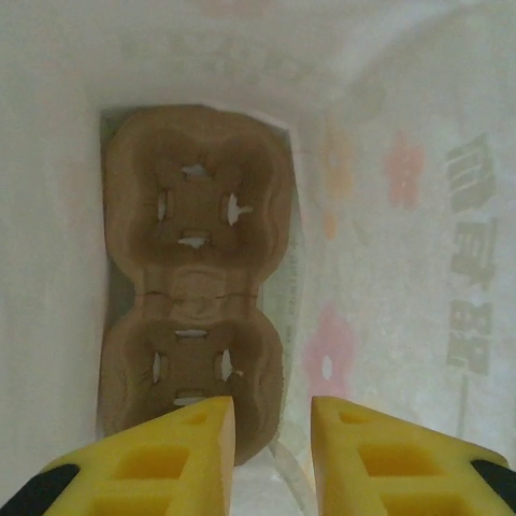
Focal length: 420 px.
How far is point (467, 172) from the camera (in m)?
0.123
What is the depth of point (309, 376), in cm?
23.6
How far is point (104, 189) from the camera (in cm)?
22.9
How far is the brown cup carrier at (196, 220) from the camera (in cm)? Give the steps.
True span ≈ 18.4 cm
Opposite edges: (187, 397), (202, 106)
Apparent span = √((202 − 187)² + (397 − 106)²) = 291 px
Distance from the camera = focal length × true span / apparent span = 420 × 18.4 / 291 = 26.6 cm
